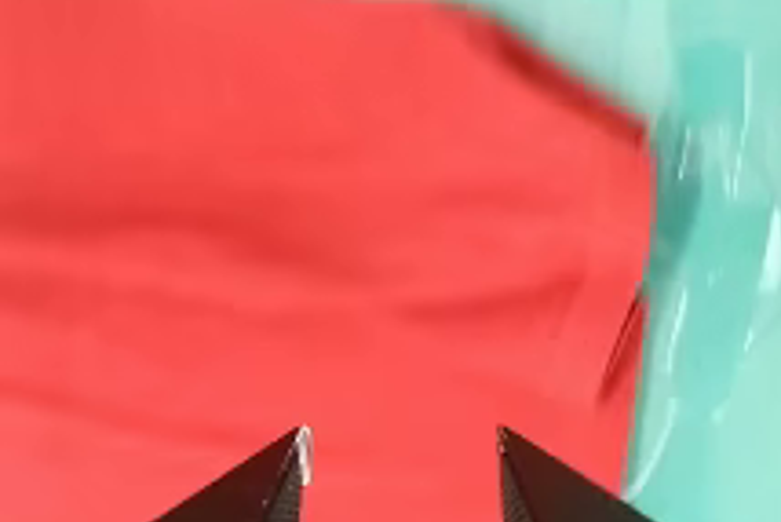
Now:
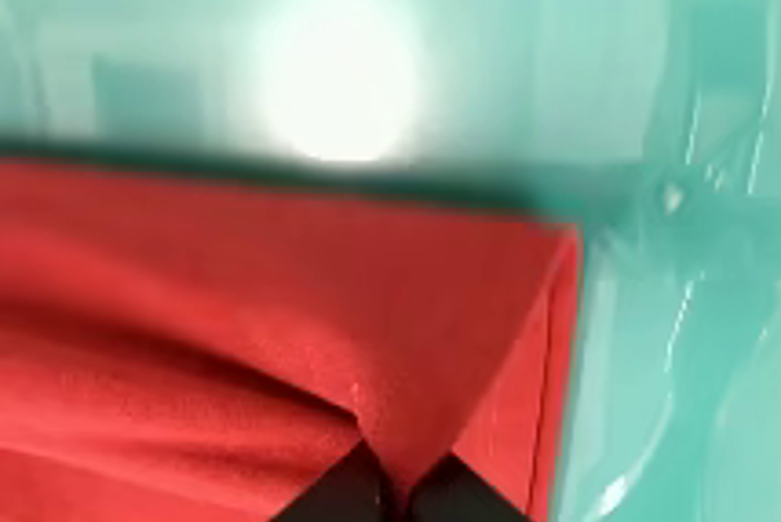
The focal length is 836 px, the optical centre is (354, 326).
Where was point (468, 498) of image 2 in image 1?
on the gripper
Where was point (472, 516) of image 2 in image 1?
on the gripper
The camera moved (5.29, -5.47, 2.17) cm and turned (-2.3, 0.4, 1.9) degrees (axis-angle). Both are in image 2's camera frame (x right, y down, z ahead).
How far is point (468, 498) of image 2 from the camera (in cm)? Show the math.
Match in image 1: it moves with the camera, so can't triangulate
Depth by eye ≈ 13.4 cm
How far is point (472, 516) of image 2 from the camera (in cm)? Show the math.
Match in image 1: it moves with the camera, so can't triangulate
Depth by eye ≈ 12.7 cm
